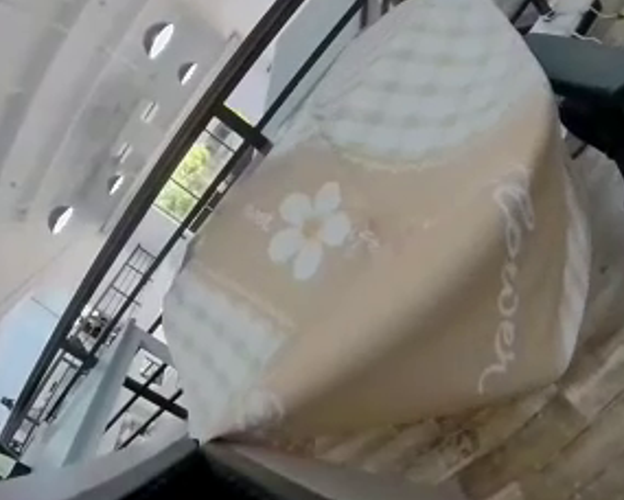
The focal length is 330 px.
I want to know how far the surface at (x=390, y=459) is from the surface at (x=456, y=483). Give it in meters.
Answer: 0.205 m.
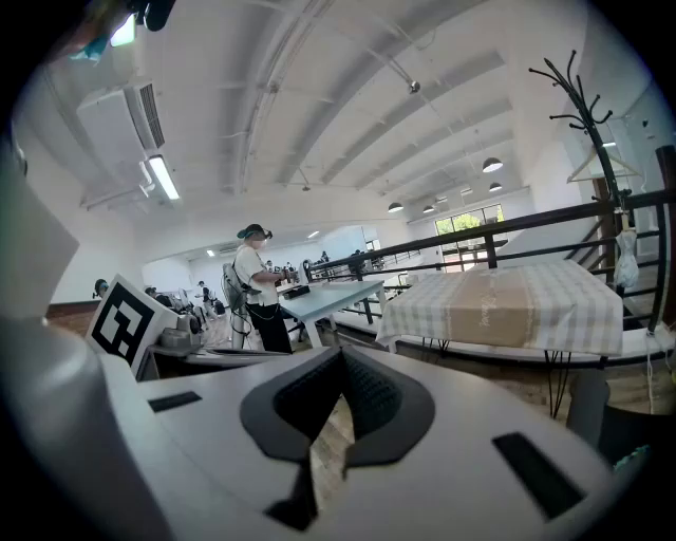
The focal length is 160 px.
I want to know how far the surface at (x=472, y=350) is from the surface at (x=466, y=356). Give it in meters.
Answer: 0.070 m.
